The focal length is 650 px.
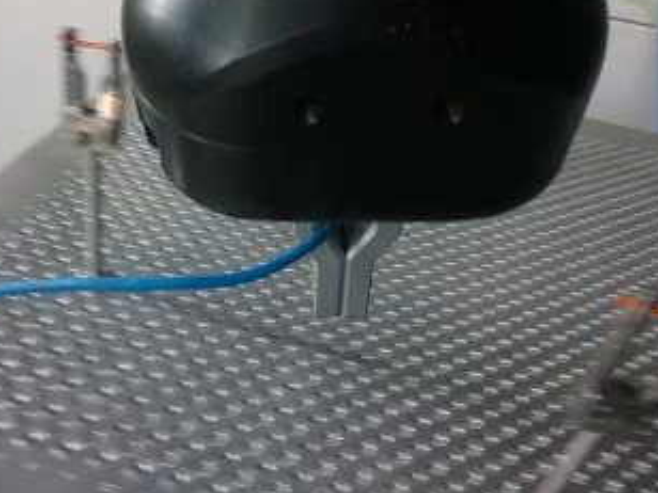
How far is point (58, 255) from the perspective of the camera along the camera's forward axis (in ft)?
1.46

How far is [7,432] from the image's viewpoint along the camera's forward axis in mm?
326

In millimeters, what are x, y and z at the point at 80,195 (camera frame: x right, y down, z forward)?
(-199, -41, 511)

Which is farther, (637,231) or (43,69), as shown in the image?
(43,69)

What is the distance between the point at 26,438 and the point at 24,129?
1.36 metres

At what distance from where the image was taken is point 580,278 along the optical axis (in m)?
0.54

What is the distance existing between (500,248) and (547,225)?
7.6 cm

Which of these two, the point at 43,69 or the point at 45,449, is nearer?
the point at 45,449

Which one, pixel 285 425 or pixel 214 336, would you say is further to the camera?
pixel 214 336

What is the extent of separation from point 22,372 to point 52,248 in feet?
0.39

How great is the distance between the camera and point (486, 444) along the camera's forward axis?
382 mm

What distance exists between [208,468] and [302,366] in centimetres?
9.5

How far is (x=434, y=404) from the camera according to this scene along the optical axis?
1.312 ft

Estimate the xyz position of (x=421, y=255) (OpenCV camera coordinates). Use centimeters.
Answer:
(7.5, 0.7, 53.0)

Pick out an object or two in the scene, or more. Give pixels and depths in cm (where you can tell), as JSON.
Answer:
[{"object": "blue cable", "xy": [97, 284]}, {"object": "clip post", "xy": [92, 107], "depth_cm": 36.1}]

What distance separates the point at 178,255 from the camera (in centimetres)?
47.0

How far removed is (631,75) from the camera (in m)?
1.25

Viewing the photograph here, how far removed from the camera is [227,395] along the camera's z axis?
374 millimetres
